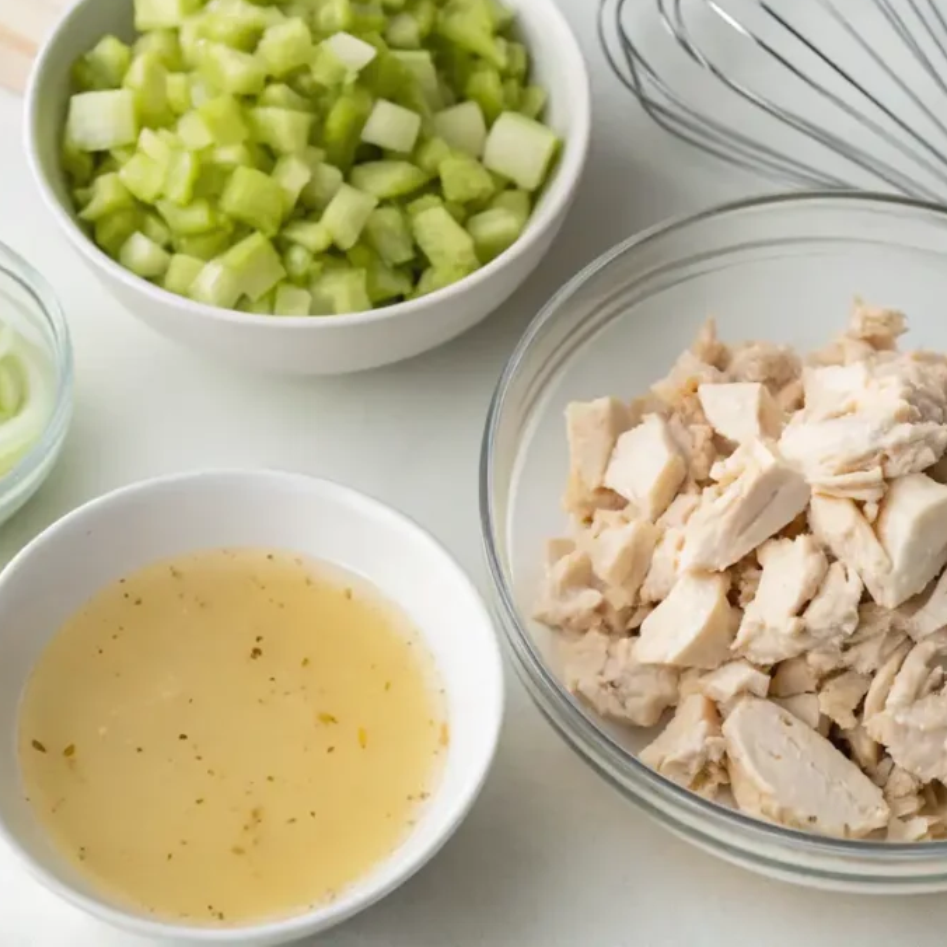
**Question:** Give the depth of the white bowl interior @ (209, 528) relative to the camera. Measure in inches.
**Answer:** ~22.8 in

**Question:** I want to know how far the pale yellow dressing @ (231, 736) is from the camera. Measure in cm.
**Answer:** ~55.0 cm

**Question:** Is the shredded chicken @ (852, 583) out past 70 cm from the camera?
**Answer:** no

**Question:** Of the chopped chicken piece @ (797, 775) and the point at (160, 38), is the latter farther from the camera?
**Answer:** yes

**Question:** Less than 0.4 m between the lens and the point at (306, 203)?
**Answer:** no

